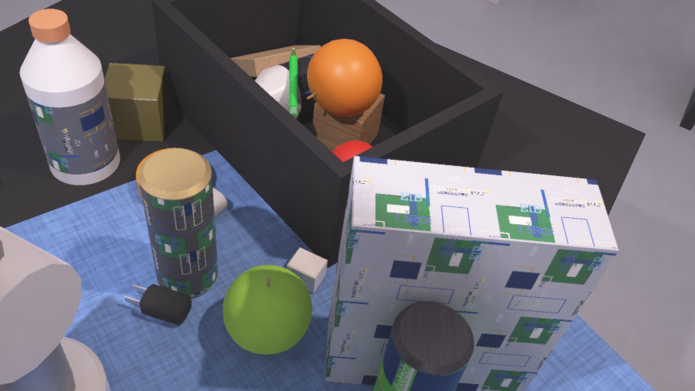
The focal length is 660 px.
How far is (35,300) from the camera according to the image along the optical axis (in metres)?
0.354

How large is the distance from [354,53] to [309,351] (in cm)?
27.3

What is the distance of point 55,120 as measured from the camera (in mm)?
580

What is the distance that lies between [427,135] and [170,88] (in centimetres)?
31.3

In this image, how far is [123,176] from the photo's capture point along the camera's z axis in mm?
656

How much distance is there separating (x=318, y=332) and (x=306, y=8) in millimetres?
409

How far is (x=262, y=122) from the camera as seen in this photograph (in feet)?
1.910

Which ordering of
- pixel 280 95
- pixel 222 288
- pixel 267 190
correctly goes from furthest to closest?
pixel 280 95 > pixel 267 190 > pixel 222 288

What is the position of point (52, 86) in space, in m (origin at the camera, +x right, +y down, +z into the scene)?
(-0.250, -0.092, 0.556)

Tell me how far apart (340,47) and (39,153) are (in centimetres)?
32.4

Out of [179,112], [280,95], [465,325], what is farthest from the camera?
[179,112]

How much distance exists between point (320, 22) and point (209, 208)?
0.354m

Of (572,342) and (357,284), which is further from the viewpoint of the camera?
(572,342)

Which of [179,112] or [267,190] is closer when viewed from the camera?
[267,190]

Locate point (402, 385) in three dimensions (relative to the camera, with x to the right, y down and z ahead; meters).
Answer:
(0.036, 0.122, 0.421)

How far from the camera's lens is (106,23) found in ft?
2.711

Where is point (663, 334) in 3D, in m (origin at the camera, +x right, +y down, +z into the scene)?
(0.778, 0.343, 1.614)

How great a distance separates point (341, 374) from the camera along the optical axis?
0.518 meters

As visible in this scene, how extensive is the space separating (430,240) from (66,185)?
0.409 m

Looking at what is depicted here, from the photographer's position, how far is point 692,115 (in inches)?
84.42

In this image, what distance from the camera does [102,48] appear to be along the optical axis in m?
0.791

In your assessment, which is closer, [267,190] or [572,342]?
[572,342]

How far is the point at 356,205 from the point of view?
1.296 feet
